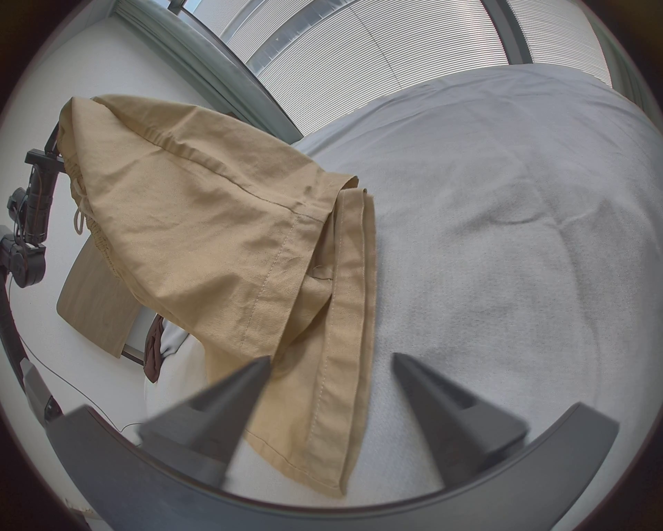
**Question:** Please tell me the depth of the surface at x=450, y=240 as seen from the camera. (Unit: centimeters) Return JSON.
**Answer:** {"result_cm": 9.9}

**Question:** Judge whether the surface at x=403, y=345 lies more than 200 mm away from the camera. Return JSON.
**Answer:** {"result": false}

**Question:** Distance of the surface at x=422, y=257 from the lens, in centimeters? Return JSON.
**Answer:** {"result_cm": 10.5}

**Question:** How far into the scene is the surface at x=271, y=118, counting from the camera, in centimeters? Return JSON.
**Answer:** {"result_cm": 90.0}

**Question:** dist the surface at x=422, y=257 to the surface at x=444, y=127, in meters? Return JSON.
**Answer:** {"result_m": 0.215}

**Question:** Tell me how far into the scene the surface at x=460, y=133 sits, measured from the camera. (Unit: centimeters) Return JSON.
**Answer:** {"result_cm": 15.2}

